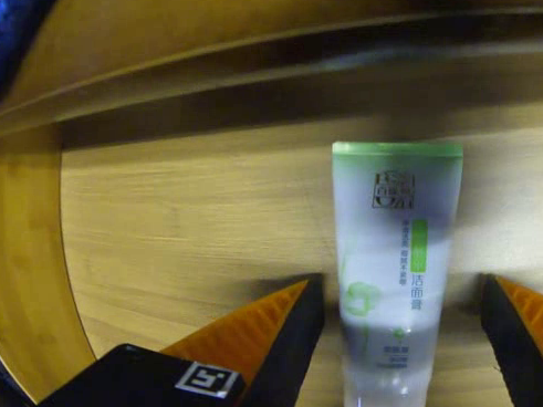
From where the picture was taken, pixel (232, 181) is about 0.18 m away.
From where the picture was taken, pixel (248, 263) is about 0.18 m away.
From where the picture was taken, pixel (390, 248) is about 0.12 m away.
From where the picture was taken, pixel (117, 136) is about 0.22 m away.
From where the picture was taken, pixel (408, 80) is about 0.14 m away.
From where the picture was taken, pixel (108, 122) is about 0.22 m away.
